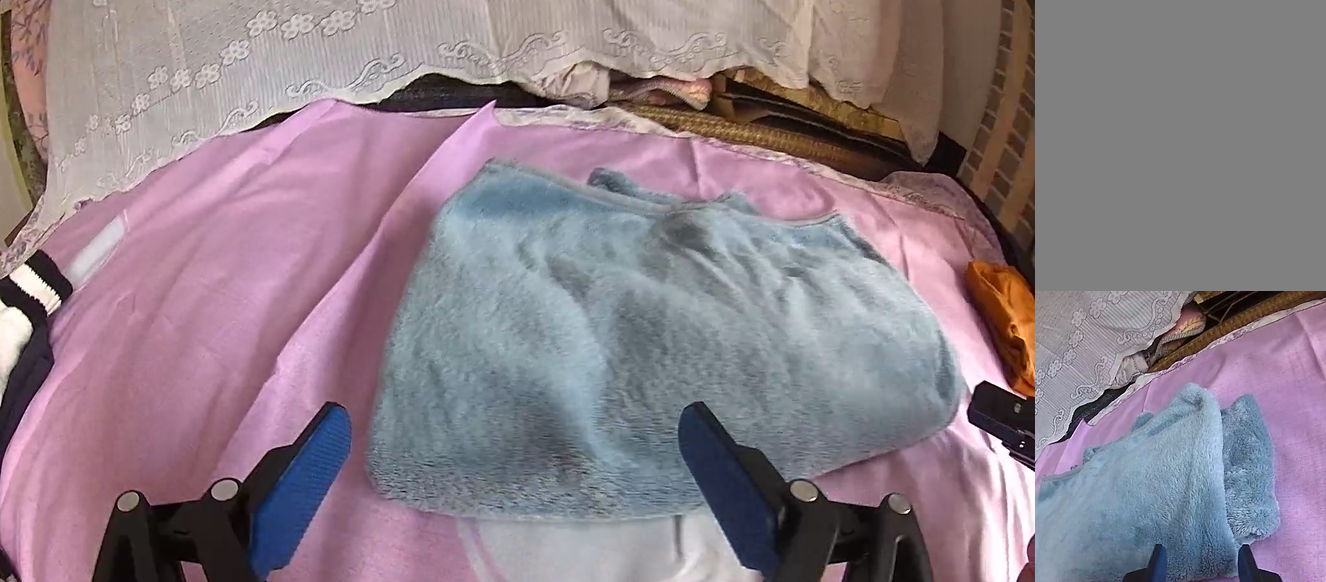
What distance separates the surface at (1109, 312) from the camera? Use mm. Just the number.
512

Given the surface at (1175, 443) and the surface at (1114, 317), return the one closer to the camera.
surface at (1175, 443)

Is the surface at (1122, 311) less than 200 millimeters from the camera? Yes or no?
No.

